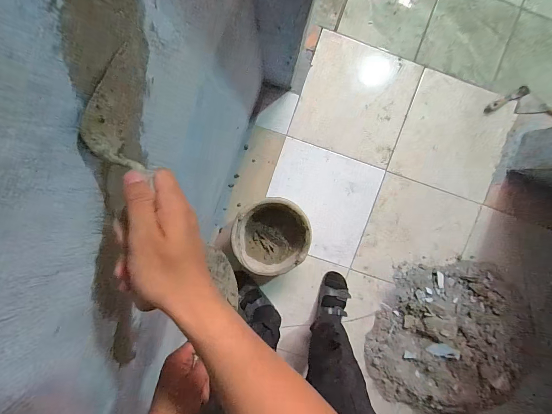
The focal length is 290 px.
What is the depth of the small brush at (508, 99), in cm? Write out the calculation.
Opposite edges: (484, 113), (529, 88)
Real size parallel to the image plane ≈ 19.5 cm
Size in pixels = √((529 - 484)² + (113 - 88)²) = 51 px
Distance from the camera = focal length × real size / size in pixels = 290 × 19.5 / 51 = 110.9 cm
